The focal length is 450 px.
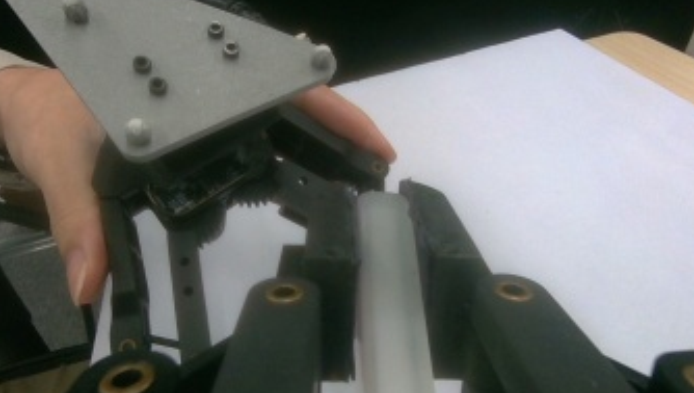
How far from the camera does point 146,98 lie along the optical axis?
4.25 inches

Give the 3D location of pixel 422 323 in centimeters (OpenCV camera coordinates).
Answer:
(1.3, 2.1, 7.7)

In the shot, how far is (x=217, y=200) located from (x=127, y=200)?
0.099ft

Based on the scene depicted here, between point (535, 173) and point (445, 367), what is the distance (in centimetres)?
30.2

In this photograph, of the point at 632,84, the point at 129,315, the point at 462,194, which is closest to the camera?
the point at 129,315

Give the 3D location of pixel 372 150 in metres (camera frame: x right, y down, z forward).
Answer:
(0.010, -0.019, 0.184)

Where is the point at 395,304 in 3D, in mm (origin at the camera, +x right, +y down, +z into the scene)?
(8, 19, 79)

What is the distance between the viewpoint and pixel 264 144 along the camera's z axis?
16.6 cm

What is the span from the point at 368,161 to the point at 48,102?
0.132m

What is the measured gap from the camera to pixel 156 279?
316 millimetres

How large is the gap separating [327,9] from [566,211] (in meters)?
0.898

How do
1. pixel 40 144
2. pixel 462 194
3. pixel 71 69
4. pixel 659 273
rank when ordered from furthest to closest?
pixel 462 194 → pixel 659 273 → pixel 40 144 → pixel 71 69

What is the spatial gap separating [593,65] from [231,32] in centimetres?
44.2

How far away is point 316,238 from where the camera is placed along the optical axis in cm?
8.3

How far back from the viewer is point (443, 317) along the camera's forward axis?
0.261 ft

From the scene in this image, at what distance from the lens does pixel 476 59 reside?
493 millimetres

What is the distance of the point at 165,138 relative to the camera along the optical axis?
107 millimetres

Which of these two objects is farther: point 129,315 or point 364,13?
point 364,13

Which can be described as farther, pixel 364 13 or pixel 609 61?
pixel 364 13

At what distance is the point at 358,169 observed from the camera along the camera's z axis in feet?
0.585

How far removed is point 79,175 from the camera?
0.513ft

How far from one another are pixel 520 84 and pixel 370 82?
0.493ft

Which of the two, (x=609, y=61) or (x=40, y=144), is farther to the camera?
(x=609, y=61)
